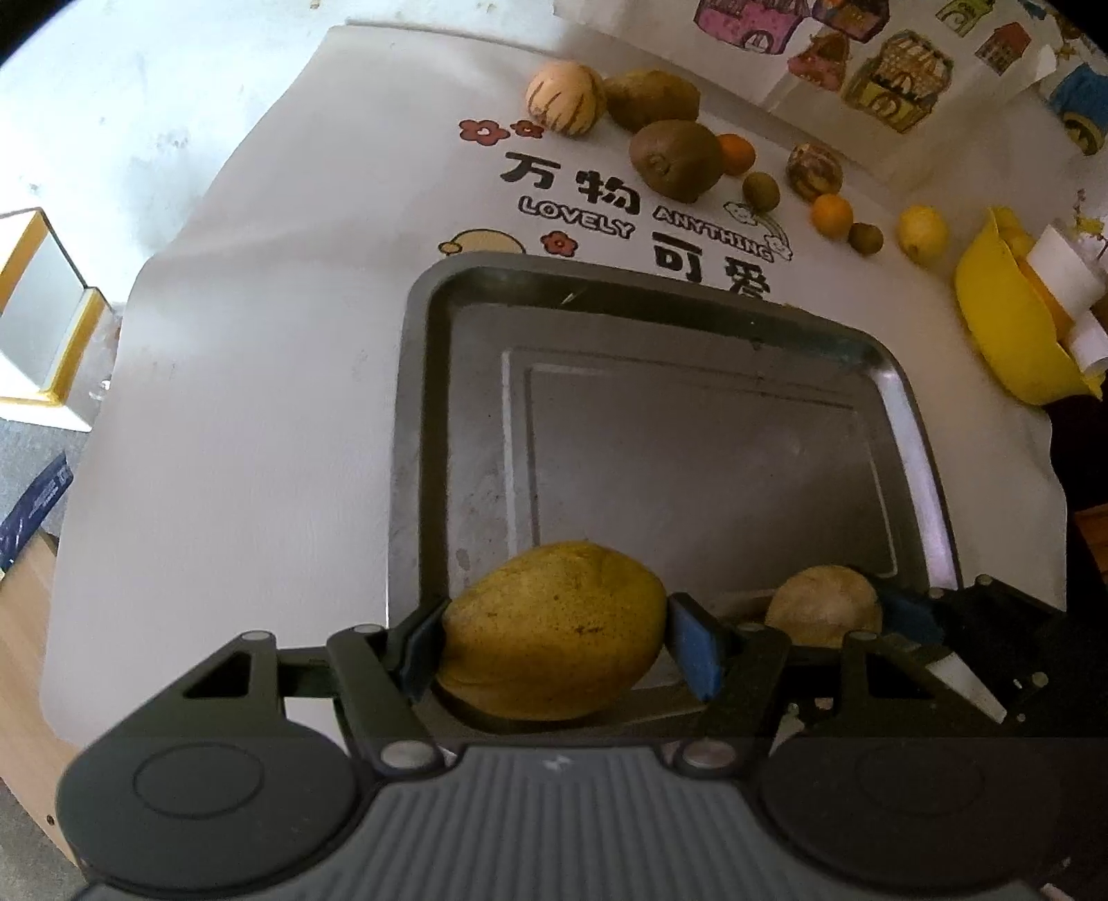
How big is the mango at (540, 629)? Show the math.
Actual span ≈ 5.9 cm
Edge pixels: (442, 617), (663, 645)
Apparent span = √((663 − 442)² + (645 − 617)²) = 223 px
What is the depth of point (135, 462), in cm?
15.7
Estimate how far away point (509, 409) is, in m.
0.208
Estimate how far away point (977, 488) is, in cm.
29.5
